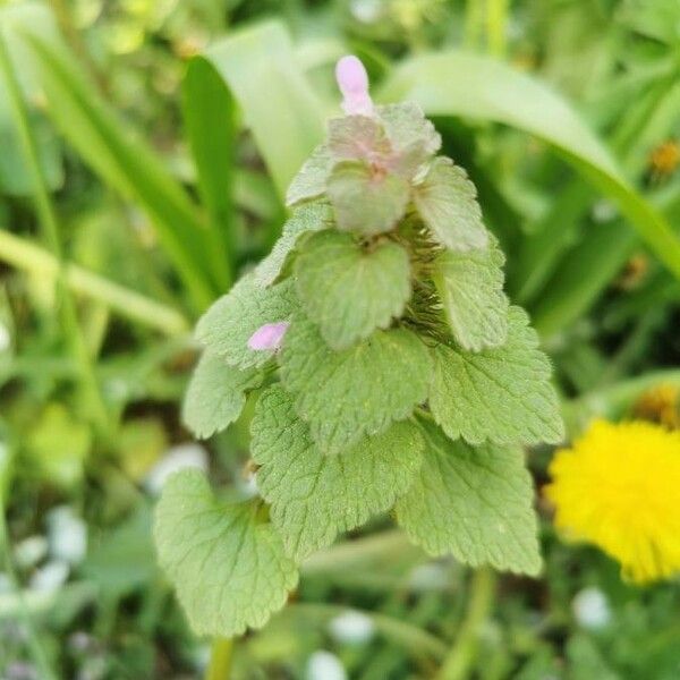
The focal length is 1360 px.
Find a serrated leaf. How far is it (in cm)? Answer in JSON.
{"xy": [322, 476], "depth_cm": 16.7}
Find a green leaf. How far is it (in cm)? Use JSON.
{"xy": [125, 164], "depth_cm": 25.5}
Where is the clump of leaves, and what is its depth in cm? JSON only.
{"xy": [364, 375], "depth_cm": 16.0}
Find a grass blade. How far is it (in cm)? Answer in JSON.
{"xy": [213, 159], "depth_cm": 25.2}
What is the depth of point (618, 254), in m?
0.267
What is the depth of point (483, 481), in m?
0.178
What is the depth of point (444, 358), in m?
0.168
